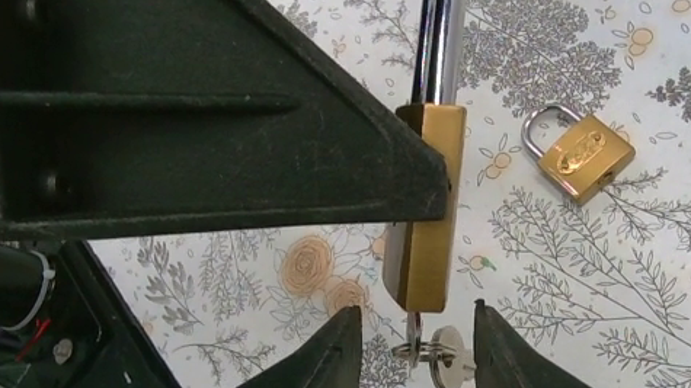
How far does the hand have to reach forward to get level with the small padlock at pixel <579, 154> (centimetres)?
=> 13.0
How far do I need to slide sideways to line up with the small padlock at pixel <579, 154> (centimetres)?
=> right by 7.7
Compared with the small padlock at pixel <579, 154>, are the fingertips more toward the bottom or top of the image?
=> bottom
